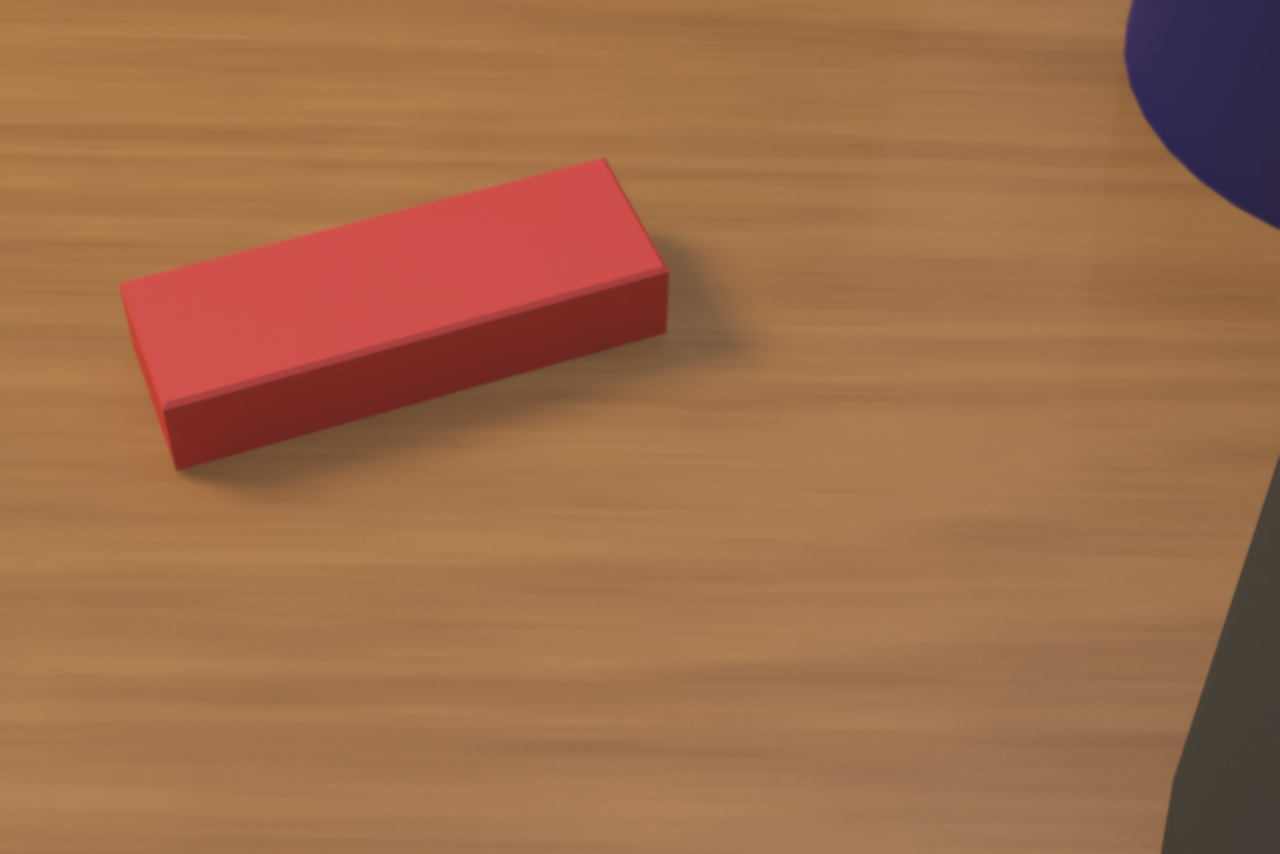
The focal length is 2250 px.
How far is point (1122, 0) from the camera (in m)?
0.44
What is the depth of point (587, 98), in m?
0.41
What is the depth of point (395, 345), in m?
0.35
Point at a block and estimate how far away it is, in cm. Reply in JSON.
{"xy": [393, 311], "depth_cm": 35.7}
